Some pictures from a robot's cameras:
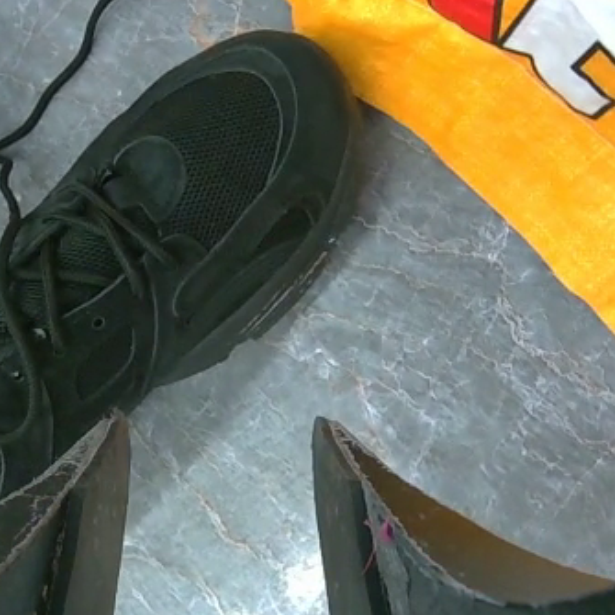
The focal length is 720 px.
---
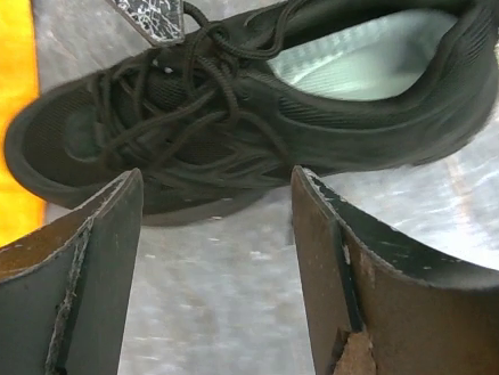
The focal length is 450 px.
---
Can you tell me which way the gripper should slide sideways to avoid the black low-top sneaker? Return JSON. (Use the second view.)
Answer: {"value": "left"}
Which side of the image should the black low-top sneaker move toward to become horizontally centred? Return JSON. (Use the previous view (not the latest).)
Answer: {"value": "right"}
